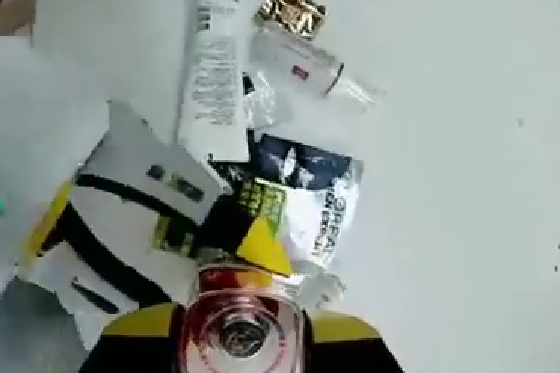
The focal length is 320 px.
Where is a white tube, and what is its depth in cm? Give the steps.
Position in the image: (216, 79)
Edges: (184, 70), (244, 71)
Apparent span = sqrt((244 - 184)^2 + (71 - 70)^2) = 60 px
Physical span: about 5.2 cm
Depth = focal length * physical span / apparent span = 320 * 5.2 / 60 = 27.7 cm
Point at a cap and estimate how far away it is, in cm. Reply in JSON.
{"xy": [239, 336], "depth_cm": 9.4}
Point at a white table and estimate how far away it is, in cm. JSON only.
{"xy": [489, 110], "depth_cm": 30.8}
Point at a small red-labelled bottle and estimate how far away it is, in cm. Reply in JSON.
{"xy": [310, 67], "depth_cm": 26.5}
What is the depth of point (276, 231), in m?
0.256
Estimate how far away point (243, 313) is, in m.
0.097
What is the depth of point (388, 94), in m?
0.295
